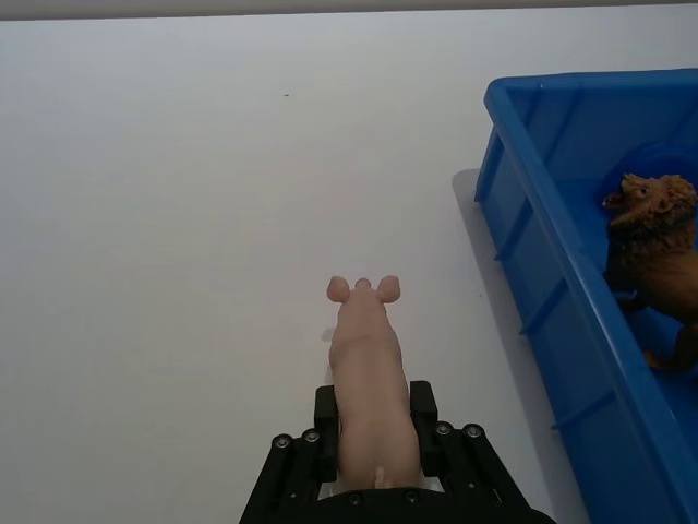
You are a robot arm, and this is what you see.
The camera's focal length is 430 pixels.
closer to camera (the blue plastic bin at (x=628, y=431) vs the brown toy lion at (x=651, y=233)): the blue plastic bin
